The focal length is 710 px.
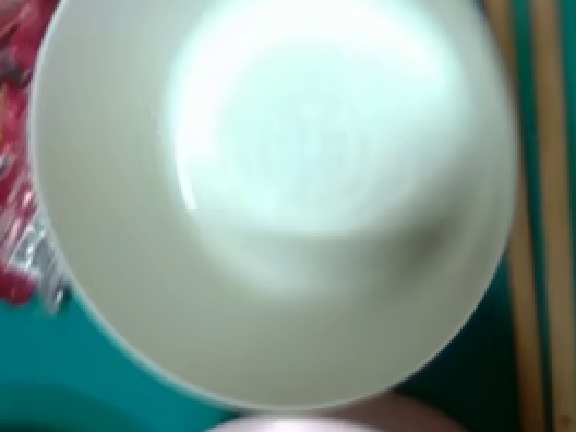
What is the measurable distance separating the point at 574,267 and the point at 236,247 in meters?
0.09

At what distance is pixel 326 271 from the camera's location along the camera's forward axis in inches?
7.71

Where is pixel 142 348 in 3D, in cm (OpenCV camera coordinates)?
(-3.6, 3.4, 18.1)

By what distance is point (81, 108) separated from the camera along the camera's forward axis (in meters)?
0.18

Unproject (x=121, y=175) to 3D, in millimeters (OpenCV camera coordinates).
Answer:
(-43, -10, 191)

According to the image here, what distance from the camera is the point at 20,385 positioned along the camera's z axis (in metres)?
0.27

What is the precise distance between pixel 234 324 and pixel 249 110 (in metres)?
0.06

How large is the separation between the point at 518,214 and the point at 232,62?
87 mm

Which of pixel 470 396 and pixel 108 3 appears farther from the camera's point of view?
pixel 470 396

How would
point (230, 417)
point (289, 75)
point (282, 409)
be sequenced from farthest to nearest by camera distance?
point (230, 417)
point (289, 75)
point (282, 409)

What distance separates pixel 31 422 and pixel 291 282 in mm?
131

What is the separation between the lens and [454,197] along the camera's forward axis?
0.18m

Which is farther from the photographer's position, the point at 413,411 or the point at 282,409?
the point at 413,411

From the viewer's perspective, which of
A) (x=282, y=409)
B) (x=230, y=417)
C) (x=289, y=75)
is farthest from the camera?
(x=230, y=417)

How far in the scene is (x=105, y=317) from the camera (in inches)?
7.16

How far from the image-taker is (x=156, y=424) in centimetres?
24.5

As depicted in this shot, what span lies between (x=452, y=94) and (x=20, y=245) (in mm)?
149

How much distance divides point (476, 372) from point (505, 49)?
0.09m

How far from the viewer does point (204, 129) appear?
20.2cm

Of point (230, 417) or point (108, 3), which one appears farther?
point (230, 417)

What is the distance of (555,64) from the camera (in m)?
0.17

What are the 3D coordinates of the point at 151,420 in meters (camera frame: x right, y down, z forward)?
(-0.047, 0.071, 0.245)

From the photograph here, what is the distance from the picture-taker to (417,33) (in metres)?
0.18
